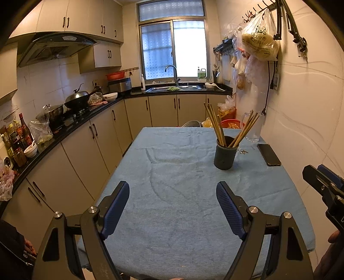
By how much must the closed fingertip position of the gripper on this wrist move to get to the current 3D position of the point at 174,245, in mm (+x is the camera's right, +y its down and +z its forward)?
(6, 186, 105)

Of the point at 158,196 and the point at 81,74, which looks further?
the point at 81,74

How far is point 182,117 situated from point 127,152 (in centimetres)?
121.9

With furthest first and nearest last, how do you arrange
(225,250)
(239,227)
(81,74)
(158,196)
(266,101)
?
1. (81,74)
2. (266,101)
3. (158,196)
4. (225,250)
5. (239,227)

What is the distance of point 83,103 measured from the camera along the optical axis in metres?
1.076

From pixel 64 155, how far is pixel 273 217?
107.4 cm

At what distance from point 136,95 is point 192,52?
1.180 m

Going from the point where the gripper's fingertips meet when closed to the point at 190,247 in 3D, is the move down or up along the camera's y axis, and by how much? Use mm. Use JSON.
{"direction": "down", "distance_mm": 189}

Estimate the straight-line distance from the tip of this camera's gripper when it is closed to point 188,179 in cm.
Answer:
29.9

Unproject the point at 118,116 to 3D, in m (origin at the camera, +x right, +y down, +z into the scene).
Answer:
(-0.660, -0.385, 1.526)

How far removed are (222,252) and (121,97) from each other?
177.0 centimetres

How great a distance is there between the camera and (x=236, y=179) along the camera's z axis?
0.396 m

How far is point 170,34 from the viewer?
1.564 meters

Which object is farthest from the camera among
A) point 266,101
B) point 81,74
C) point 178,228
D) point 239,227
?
point 81,74

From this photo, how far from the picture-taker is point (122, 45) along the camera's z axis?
1618mm

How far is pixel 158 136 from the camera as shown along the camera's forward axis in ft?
2.189

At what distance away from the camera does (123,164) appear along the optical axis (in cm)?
49.4

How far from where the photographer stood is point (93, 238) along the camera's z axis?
50 mm

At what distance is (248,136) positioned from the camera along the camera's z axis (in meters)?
0.600

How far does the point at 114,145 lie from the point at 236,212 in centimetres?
155.0

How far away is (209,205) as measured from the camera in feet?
1.067

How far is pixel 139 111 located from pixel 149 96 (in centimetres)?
25.0

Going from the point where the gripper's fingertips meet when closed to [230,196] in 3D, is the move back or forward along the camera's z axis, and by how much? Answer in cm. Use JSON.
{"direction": "back", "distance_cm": 4.0}

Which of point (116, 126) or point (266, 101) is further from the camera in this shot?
point (116, 126)

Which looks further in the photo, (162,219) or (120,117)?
(120,117)

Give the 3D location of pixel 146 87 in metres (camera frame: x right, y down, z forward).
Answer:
(-0.398, -0.945, 1.921)

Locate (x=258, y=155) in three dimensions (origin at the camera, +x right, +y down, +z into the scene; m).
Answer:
(0.386, 0.037, 0.489)
